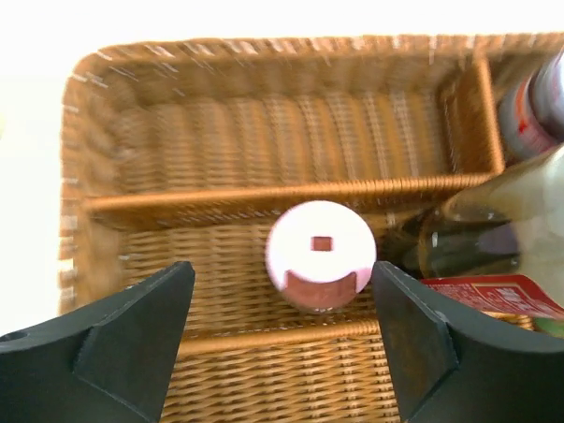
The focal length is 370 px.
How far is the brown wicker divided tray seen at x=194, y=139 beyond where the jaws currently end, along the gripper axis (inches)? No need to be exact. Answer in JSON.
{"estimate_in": 6}
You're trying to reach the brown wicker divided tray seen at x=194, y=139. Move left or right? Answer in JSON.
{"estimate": "left"}
